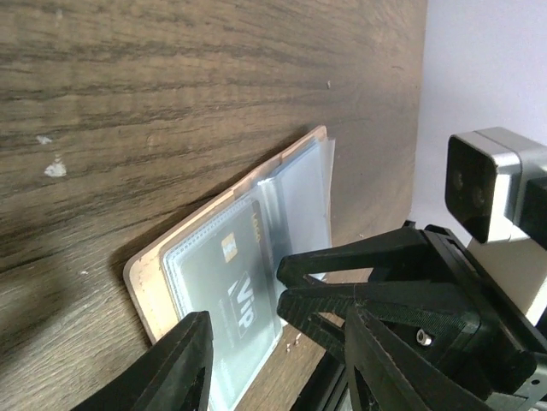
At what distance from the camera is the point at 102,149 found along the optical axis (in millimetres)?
97

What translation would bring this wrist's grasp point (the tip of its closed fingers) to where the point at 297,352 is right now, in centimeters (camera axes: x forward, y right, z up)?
(14.7, 1.4, -6.9)

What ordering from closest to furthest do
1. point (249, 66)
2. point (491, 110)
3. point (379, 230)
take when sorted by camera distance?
point (249, 66)
point (379, 230)
point (491, 110)

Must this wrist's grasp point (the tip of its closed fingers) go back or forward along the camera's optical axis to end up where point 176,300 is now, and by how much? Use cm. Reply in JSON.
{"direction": "forward", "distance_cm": 2.4}

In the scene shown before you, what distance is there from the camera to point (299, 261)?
0.571 feet

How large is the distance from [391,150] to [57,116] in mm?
412

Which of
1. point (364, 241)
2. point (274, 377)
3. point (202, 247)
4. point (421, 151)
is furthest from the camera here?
point (421, 151)

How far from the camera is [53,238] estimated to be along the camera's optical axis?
88 millimetres

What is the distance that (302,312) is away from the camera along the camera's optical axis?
154mm

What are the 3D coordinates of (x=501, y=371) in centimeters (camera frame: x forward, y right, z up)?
(13.4, 9.1, -6.6)

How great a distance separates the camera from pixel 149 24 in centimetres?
10.5

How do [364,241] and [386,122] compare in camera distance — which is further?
[386,122]

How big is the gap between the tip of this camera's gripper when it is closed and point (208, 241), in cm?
4.9

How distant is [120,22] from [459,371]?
0.608ft

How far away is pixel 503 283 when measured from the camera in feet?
0.500

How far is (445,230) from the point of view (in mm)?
199

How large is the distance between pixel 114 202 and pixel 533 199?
5.86 inches

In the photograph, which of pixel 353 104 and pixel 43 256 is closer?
pixel 43 256

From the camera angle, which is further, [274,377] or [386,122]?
[386,122]

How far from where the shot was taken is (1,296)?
0.079 meters

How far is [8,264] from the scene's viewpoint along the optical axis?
79 millimetres

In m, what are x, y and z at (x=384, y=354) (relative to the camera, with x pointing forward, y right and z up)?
(0.067, 0.022, -0.029)

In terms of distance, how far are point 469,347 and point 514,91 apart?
59.8 cm

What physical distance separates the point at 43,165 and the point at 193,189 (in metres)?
0.055

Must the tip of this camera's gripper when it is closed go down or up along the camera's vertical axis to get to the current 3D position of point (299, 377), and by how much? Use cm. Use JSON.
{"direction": "down", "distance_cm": 9.2}

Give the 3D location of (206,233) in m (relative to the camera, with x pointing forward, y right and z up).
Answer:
(0.128, -0.027, -0.009)

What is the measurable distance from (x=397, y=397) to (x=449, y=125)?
2.204ft
